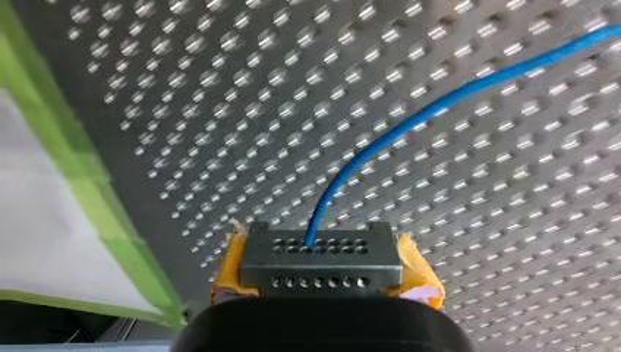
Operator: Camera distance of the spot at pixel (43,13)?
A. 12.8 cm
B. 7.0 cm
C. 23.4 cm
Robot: C.
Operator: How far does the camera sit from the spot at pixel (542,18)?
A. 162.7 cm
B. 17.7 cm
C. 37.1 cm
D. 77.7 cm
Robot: B.
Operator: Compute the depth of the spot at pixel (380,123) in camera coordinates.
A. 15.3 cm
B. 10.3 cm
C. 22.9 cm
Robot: C.
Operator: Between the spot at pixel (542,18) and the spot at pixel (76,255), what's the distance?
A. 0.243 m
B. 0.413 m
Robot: B.
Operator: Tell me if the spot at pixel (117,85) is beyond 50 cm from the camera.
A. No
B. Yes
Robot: A.
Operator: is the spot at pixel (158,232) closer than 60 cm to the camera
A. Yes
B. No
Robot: A.
